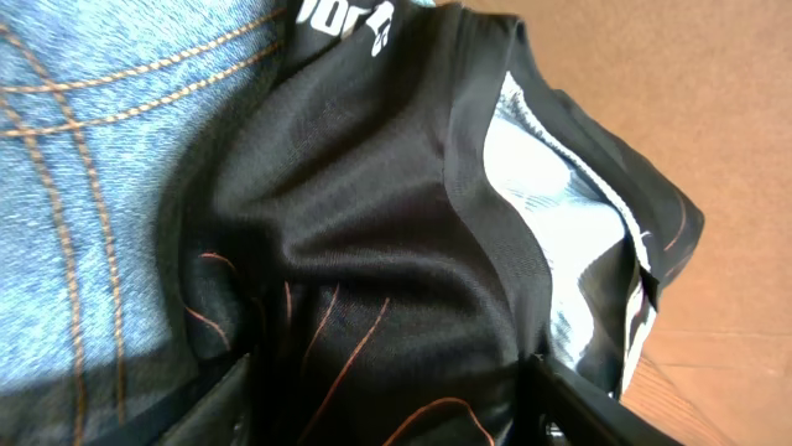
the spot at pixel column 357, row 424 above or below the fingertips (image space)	below
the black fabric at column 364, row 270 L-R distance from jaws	left 0.6 centimetres
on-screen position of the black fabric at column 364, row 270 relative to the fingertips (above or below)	above
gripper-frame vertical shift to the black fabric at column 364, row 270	up 2.8 centimetres
